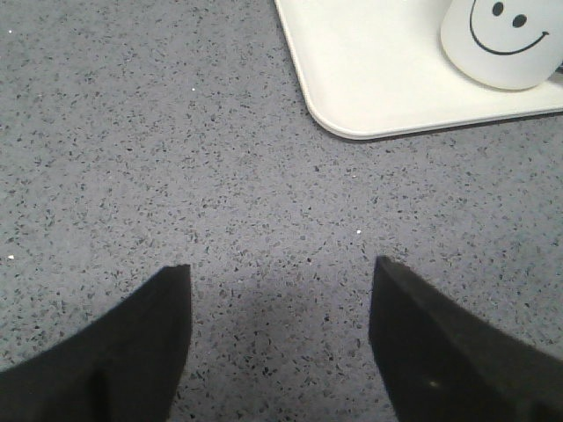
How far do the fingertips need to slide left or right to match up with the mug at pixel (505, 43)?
Right by 14.0 cm.

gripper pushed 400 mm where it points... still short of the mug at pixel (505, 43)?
No.

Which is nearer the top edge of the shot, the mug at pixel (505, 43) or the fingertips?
The mug at pixel (505, 43).

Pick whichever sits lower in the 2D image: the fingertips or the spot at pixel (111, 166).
The fingertips.

